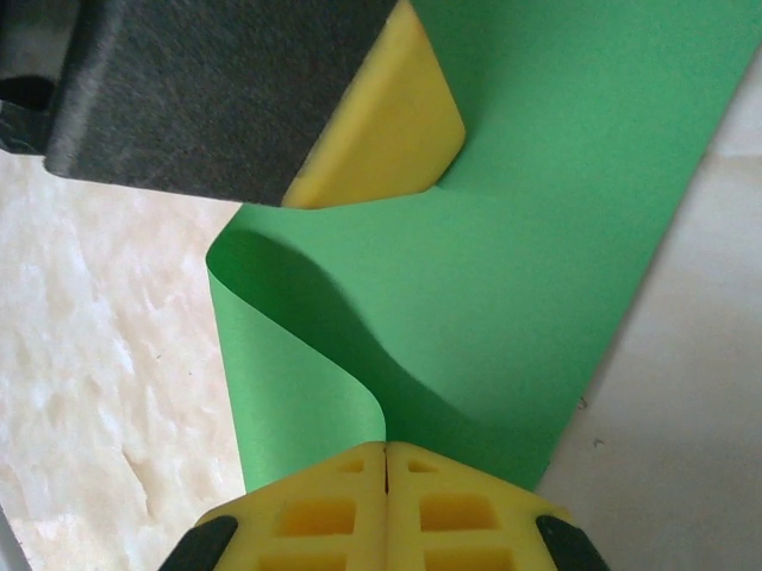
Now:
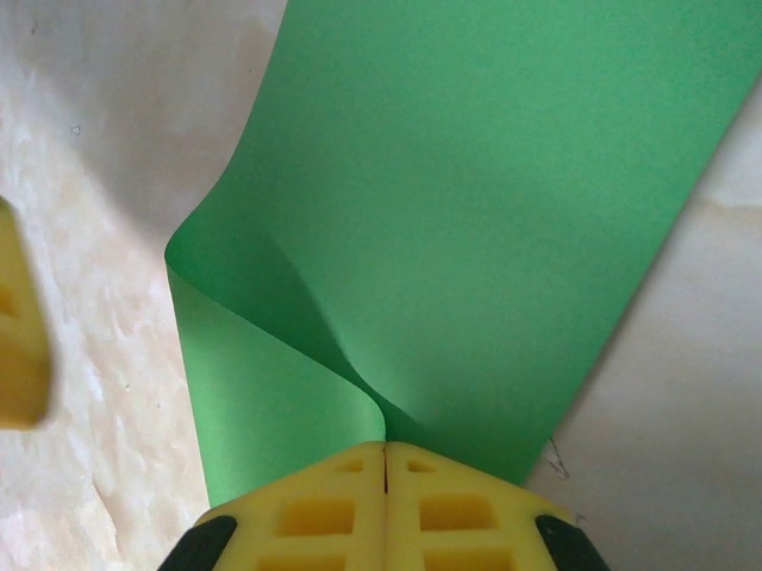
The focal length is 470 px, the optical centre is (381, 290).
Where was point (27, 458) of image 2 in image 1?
[55, 434]
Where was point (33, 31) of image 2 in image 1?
hidden
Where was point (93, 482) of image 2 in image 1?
[123, 451]
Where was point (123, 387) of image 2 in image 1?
[154, 358]
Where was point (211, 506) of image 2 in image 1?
[244, 462]
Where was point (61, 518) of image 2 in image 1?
[89, 489]
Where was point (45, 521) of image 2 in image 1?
[73, 493]
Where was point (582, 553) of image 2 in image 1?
on the gripper
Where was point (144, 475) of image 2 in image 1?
[176, 440]
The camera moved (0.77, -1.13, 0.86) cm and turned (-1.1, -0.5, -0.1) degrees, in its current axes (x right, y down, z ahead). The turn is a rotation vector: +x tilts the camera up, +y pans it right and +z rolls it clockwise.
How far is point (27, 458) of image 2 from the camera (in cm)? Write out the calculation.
Match in image 1: (55, 434)
Lens distortion: small
Corrected for the turn = (55, 434) rotated by (1.1, 0.5, 0.1) degrees = (63, 423)
Parallax in x = 63 - 27 = 36 px
Pixels from centre = 63 - 381 = -318 px
Depth = (focal length * move right - pixels from centre * move ahead) / parallax = (470 * 0.77 - (-318) * 0.86) / 36 = (361.9 - (-273.48)) / 36 = 635.38 / 36 = 17.6 cm
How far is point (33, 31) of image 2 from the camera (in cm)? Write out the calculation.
Match in image 1: hidden, so can't triangulate
Depth by eye ≈ 18.3 cm
